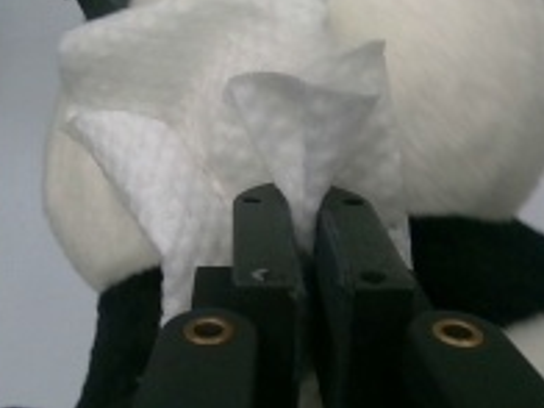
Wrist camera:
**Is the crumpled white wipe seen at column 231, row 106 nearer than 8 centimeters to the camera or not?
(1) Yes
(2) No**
2

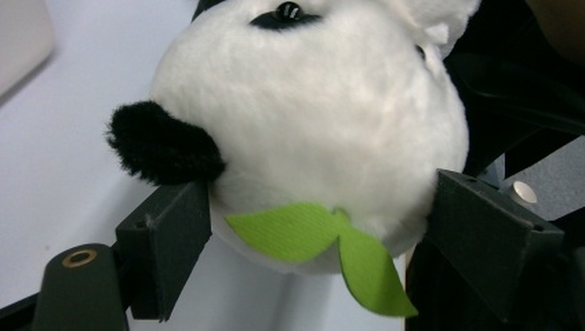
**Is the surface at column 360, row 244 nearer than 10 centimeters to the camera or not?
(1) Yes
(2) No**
1

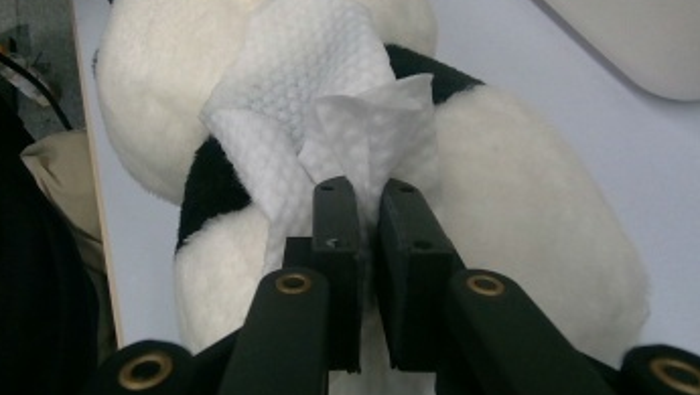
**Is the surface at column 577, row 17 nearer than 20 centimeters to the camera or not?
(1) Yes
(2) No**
2

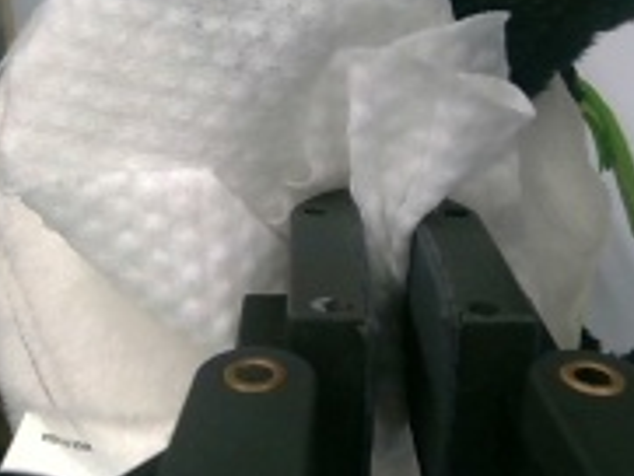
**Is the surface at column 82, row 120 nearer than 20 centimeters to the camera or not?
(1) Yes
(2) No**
1

